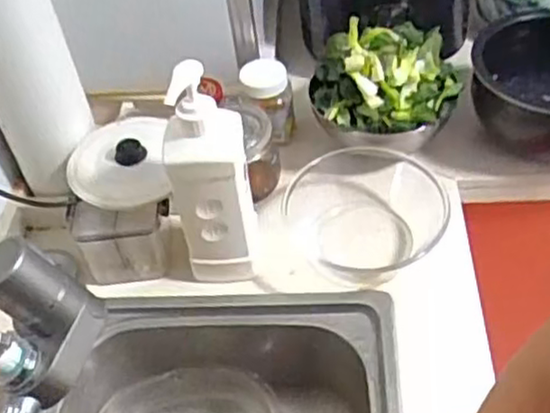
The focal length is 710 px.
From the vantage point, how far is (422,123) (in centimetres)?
86.7

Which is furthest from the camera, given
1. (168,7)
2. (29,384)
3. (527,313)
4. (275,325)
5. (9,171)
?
(168,7)

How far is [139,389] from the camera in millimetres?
880

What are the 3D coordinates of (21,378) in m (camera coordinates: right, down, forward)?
(-0.223, 0.151, 0.639)

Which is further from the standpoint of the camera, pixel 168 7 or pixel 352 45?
pixel 168 7

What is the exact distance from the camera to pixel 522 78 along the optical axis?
967mm

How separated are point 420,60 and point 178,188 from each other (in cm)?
35.9

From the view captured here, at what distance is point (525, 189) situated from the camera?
0.944 metres

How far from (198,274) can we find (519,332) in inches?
19.89

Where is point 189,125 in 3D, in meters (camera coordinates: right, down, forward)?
(-0.084, -0.080, 0.702)

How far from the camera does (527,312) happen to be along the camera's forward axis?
1.044 m

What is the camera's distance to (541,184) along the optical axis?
0.934m

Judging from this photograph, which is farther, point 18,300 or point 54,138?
point 54,138

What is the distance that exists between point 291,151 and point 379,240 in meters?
0.183

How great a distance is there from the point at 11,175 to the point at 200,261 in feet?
0.934

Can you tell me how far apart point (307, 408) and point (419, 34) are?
1.610ft

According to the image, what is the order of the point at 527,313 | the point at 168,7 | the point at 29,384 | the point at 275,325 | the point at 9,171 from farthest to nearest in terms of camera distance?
1. the point at 168,7
2. the point at 527,313
3. the point at 9,171
4. the point at 275,325
5. the point at 29,384

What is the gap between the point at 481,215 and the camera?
0.979 meters

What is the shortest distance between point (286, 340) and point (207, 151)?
26.0 cm

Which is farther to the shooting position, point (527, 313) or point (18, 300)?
point (527, 313)

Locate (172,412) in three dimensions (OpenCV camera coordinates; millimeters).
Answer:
(-128, 258, 908)

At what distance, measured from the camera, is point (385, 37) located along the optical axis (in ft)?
2.993

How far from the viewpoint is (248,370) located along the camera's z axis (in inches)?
34.42
